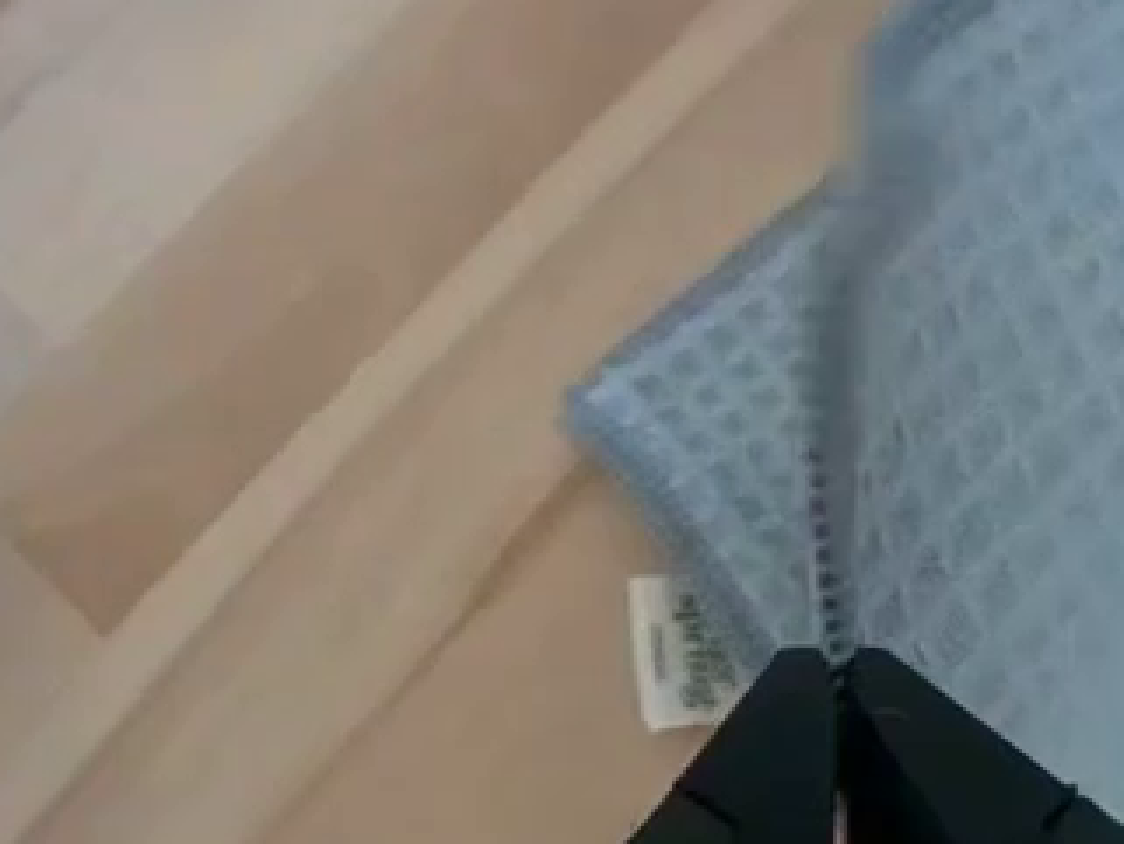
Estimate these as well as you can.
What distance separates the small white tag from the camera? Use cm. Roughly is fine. approximately 18 cm
